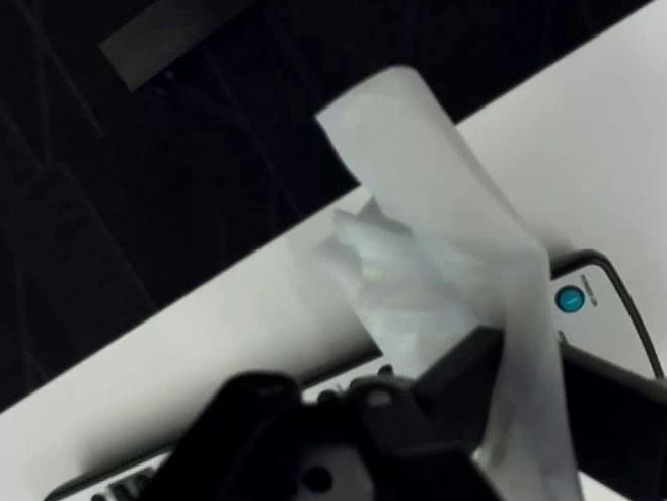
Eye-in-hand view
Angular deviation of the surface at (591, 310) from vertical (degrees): 89 degrees
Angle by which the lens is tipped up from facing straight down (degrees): 17 degrees
